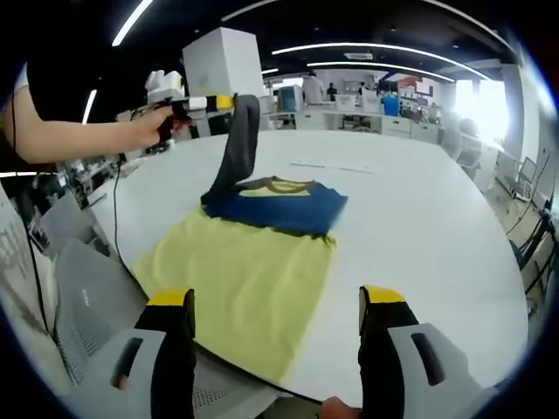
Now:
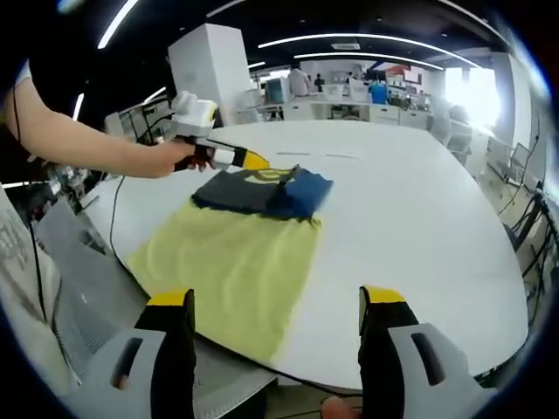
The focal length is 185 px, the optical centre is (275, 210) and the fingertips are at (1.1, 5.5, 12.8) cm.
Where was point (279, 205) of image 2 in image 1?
[292, 220]
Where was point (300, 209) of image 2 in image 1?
[315, 226]
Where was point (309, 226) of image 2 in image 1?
[323, 244]
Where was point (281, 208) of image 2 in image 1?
[295, 223]
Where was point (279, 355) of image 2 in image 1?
[288, 375]
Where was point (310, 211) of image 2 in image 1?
[325, 228]
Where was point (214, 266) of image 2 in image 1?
[224, 280]
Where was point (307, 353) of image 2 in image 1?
[316, 373]
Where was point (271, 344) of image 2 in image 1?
[281, 364]
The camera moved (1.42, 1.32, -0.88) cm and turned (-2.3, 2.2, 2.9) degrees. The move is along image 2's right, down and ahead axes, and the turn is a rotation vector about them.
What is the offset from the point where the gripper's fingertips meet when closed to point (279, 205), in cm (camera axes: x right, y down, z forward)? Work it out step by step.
In image 1: (292, 220)
Lens distortion: small
Without the rotation = (292, 220) rotated by (2.3, -2.2, -2.9) degrees = (285, 212)
Shift in y = 212 - 205 = 7 px, too small to triangulate
Estimated depth ≈ 37.2 cm
Right of the camera ≈ 0.6 cm
Down from the camera ≈ -0.9 cm
From the fingertips = (right, down, depth) - fingertips = (0.6, -0.9, 37.2) - (1.1, 5.5, 12.8) = (-0.5, -6.4, 24.4) cm
Between the fingers? no
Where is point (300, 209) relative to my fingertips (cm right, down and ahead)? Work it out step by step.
In image 1: (315, 226)
Lens distortion: small
Without the rotation = (315, 226) rotated by (2.3, -2.2, -2.9) degrees = (308, 217)
Shift in x = 308 - 300 = 8 px, too small to triangulate
Estimated depth ≈ 34.6 cm
Right of the camera = (x - centre x) · depth / focal length = (300 - 275) · 34.6 / 185 = 4.7 cm
Down from the camera = (y - centre y) · depth / focal length = (209 - 210) · 34.6 / 185 = -0.2 cm
From the fingertips = (right, down, depth) - fingertips = (4.7, -0.2, 34.6) - (1.1, 5.5, 12.8) = (3.6, -5.7, 21.8) cm
Between the fingers? no
